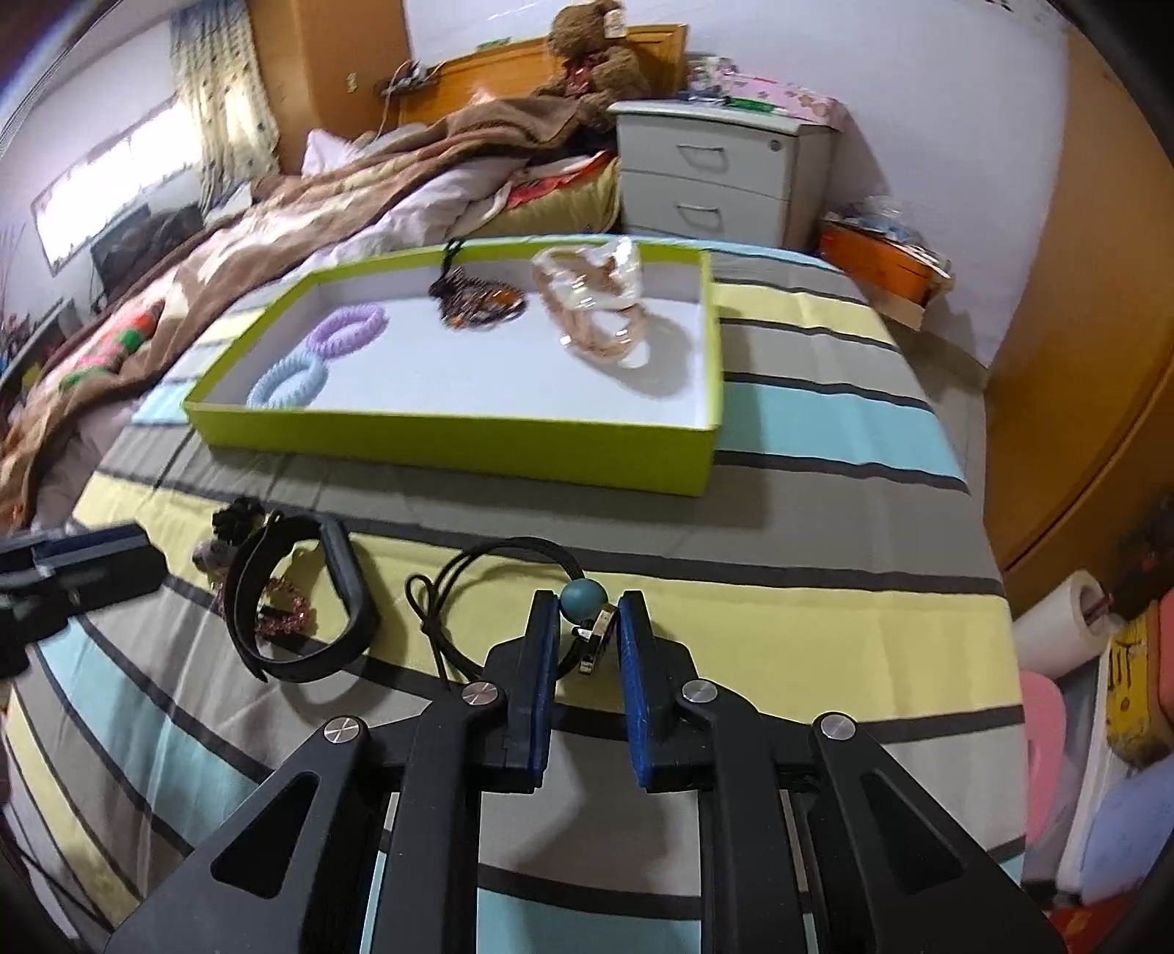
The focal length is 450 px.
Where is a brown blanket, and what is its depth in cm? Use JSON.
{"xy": [307, 213], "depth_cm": 82.6}
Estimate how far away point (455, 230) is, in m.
0.684
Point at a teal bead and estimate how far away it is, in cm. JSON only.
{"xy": [580, 601], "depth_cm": 12.0}
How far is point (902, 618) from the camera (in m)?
0.121
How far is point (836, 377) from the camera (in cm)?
19.7
